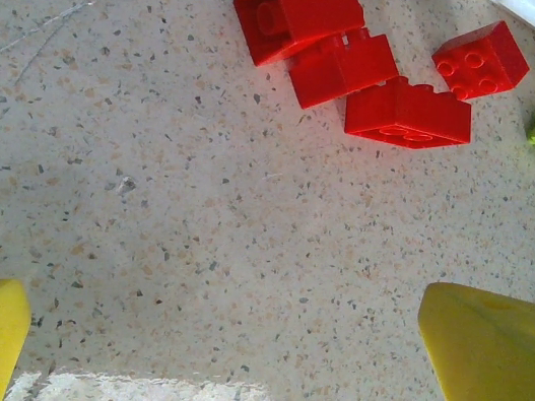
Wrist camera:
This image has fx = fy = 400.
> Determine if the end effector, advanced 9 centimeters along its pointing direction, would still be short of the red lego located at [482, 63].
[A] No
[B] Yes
[B]
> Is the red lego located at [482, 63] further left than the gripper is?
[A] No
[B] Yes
[A]
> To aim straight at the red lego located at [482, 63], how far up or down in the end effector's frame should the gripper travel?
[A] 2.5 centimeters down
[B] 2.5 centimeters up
[B]
